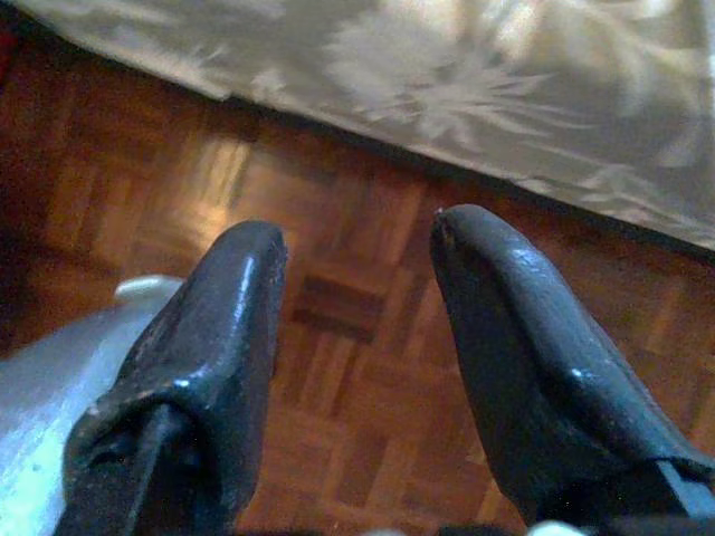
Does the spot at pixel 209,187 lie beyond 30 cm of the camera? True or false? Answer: true
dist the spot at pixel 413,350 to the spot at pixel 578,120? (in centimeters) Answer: about 44.2 cm
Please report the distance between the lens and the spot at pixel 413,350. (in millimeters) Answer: about 706 mm
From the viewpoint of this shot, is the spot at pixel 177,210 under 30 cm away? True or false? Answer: false
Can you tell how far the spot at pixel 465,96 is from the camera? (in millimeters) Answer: about 364 mm
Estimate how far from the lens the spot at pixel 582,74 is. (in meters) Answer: about 0.294 m
